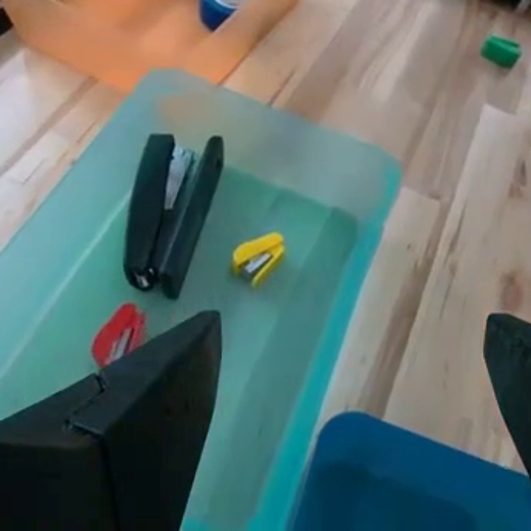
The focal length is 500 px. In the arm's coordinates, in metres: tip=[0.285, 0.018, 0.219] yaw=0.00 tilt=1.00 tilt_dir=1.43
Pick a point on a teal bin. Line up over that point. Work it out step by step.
Teal bin: at (310, 183)
Going straight down, the gripper lands at: (248, 514)
Error right in the picture ≈ 0.028 m
Error up in the picture ≈ 0.232 m
Picture right, in the arm's axes = (cos(yaw), sin(yaw)) = (cos(0.00), sin(0.00)) = (1.000, 0.000)
Picture up, in the arm's axes = (-sin(yaw), cos(yaw)) = (0.000, 1.000)
Move = error right × picture right + error up × picture up = 0.028 × (1.000, 0.000) + 0.232 × (0.000, 1.000) = (0.028, 0.232) m
New position = tip + move = (0.285, 0.018) + (0.028, 0.232) = (0.313, 0.250) m
Distance to move = √(0.028² + 0.232²) = 0.234 m
Lined up before moving (within 0.02 m)? 0.234 ≥ 0.02, so no
